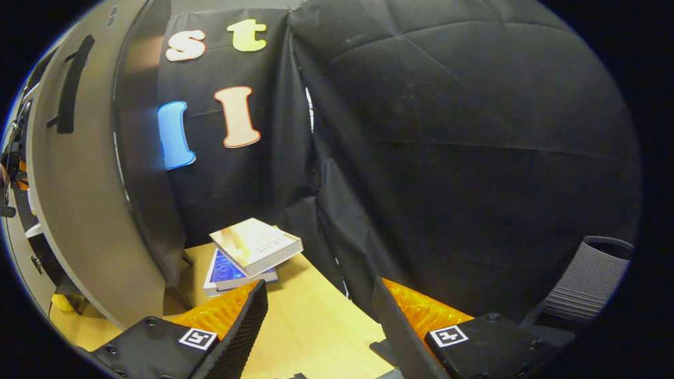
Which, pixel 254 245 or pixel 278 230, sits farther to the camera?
pixel 278 230

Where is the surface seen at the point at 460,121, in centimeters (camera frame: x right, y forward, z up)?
(29.9, 43.6, 18.3)

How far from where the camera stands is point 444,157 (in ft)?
1.66

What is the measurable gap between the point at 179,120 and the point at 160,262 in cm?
61.2

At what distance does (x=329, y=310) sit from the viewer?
15.07 inches

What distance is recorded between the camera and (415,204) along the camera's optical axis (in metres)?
0.63

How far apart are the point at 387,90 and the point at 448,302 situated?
2.644 feet

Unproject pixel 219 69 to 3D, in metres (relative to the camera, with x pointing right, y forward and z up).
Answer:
(-0.499, 0.702, 0.608)

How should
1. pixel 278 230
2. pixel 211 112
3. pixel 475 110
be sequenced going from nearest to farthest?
pixel 475 110, pixel 278 230, pixel 211 112

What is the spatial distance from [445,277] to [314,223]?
63.8 centimetres

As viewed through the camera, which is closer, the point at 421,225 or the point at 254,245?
the point at 254,245

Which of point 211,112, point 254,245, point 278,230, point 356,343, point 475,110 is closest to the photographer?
point 356,343

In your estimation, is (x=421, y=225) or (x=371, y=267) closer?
(x=421, y=225)

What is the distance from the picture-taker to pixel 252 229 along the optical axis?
1.971 feet

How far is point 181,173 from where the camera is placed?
67.3 centimetres

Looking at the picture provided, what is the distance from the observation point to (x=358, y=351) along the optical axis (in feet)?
0.89

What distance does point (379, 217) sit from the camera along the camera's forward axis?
2.635ft

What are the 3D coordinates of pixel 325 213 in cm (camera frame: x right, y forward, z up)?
(-5.1, 97.6, -12.2)

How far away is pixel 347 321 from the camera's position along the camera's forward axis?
1.140ft

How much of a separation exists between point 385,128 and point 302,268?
1.724ft

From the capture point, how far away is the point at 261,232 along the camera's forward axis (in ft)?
1.88

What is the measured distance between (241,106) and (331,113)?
1.285 feet

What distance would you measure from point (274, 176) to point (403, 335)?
3.116ft
